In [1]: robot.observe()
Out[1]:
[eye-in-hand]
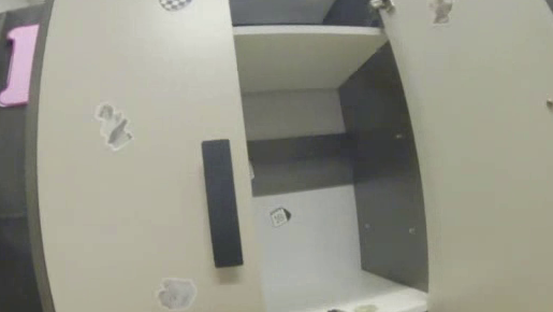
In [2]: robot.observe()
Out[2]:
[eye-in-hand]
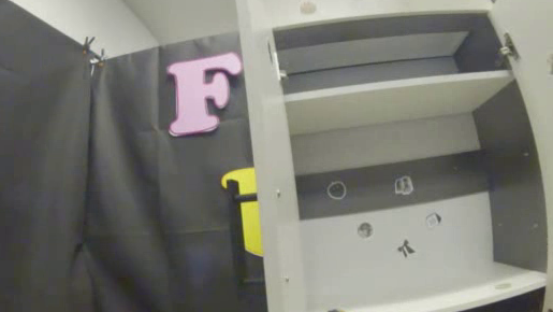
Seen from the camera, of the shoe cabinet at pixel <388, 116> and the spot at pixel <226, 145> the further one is the spot at pixel <226, 145>.
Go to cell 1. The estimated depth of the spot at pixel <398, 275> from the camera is 555 mm.
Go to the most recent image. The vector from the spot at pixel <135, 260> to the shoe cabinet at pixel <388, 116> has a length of 914 mm.
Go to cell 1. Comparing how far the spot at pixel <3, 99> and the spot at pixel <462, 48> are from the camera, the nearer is the spot at pixel <462, 48>.
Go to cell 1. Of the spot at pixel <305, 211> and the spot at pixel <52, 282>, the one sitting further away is the spot at pixel <305, 211>.
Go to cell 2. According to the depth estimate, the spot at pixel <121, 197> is 1059 mm from the camera.
